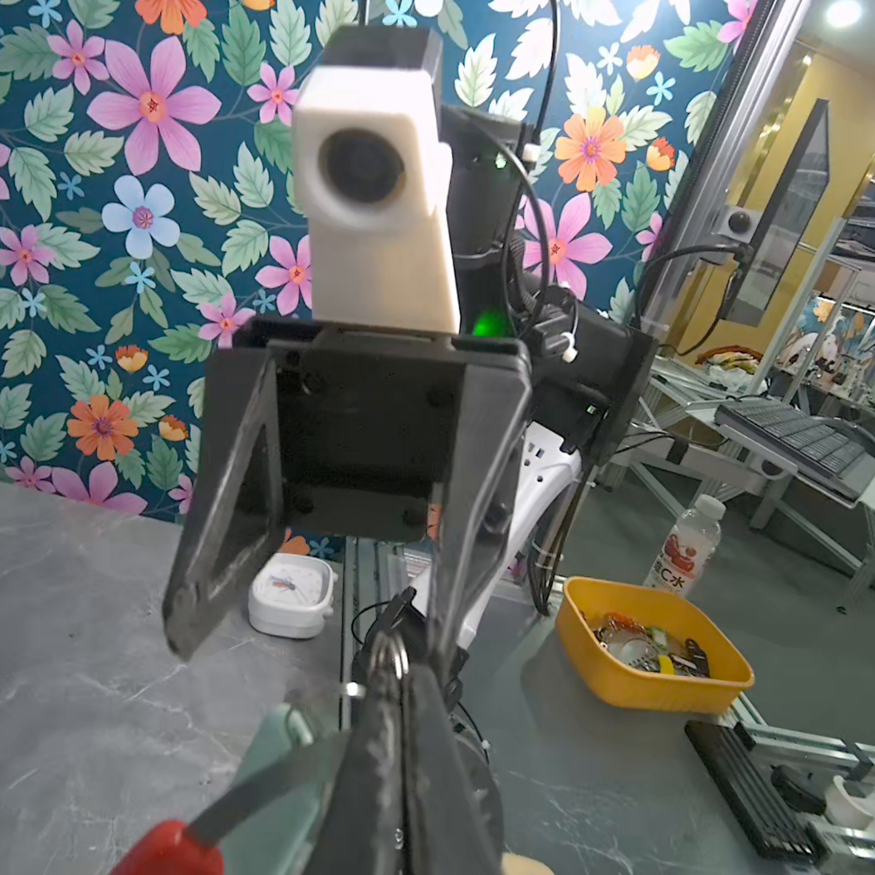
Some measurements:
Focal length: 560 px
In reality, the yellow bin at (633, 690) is 26.1 centimeters wide.
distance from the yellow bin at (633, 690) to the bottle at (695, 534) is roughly 29.9 centimeters
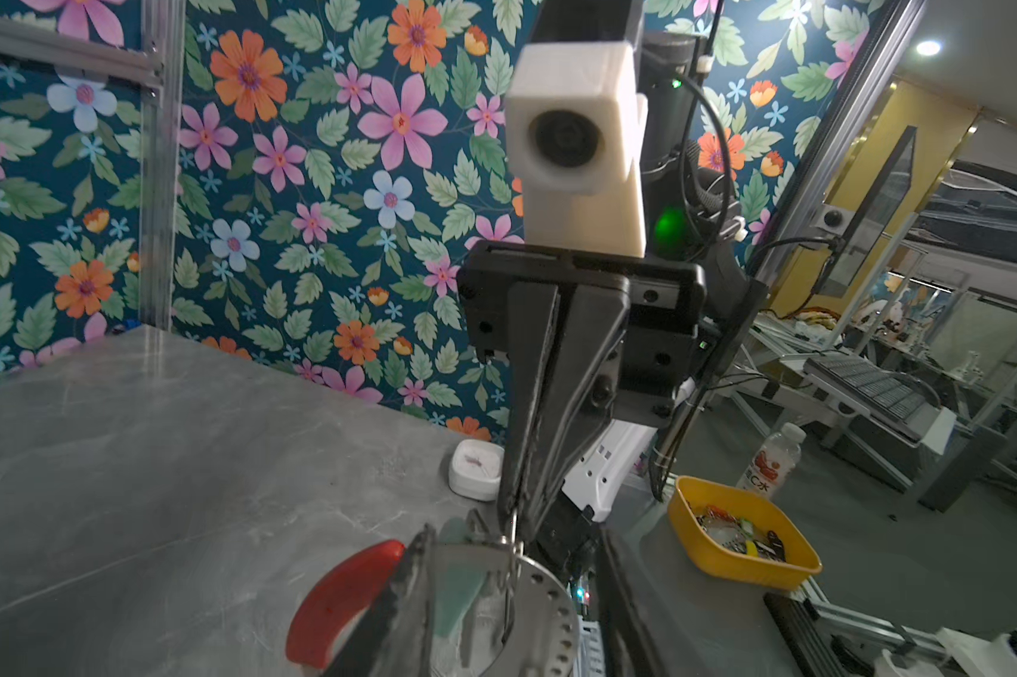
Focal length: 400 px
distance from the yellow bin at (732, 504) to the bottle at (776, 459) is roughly 13.9 centimeters
